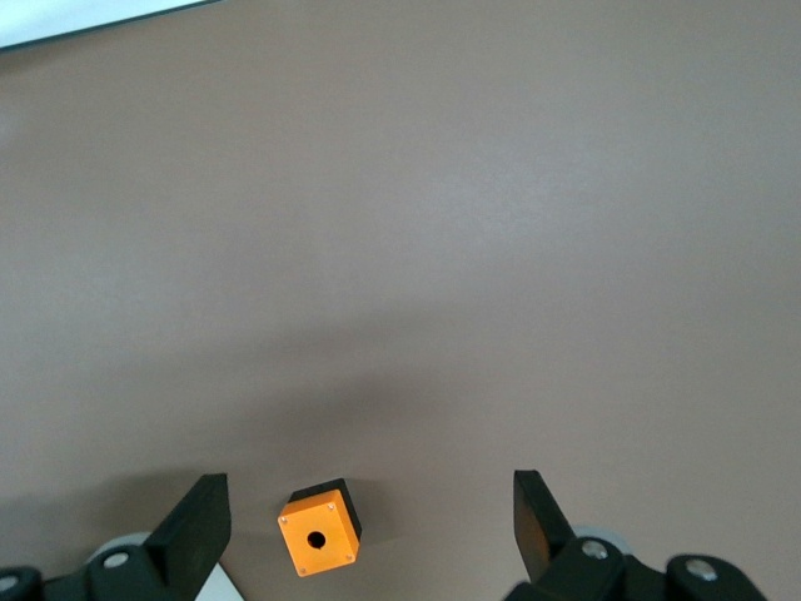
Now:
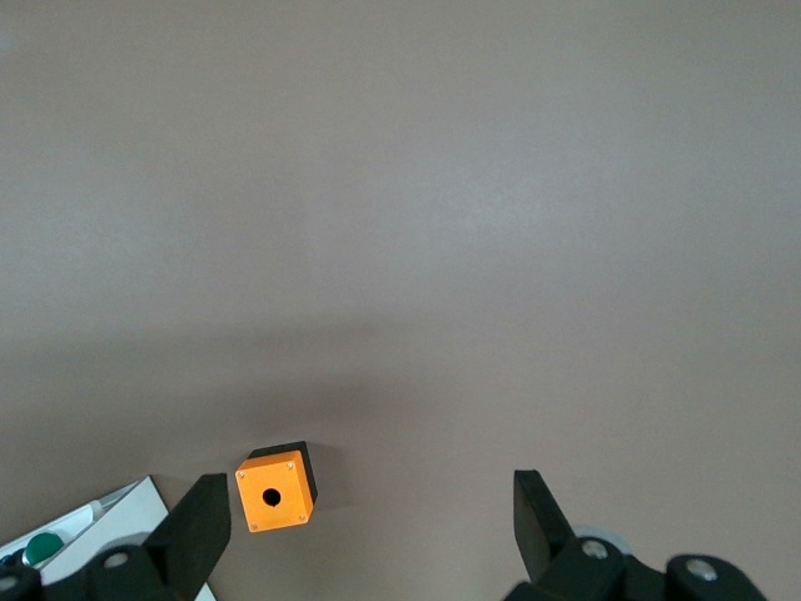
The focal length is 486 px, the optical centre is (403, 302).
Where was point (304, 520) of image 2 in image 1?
[352, 559]
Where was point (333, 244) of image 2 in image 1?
[343, 277]
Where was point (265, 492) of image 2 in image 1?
[310, 535]
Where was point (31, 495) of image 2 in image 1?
[84, 562]
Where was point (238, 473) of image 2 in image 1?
[280, 519]
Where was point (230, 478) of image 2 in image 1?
[274, 524]
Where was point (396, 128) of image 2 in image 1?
[389, 151]
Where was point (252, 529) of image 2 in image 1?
[300, 573]
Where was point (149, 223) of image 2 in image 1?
[160, 281]
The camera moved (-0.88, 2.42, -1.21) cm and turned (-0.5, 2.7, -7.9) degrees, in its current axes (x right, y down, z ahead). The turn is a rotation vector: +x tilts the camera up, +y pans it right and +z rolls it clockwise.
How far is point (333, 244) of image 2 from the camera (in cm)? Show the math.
Same point in image 1: (343, 277)
Lens distortion: small
Corrected for the turn = (343, 277) rotated by (0.5, -2.7, 7.9) degrees = (324, 263)
Disparity in y = 263 − 244 = 19 px
Pixels from centre = 263 − 302 = -39 px
Depth = (focal length × move down − pixels from centre × move ahead) / disparity = (486 × 2.42 − (-39) × (-1.21)) / 19 = (1176.12 − 47.19) / 19 = 1128.93 / 19 = 59.4 cm
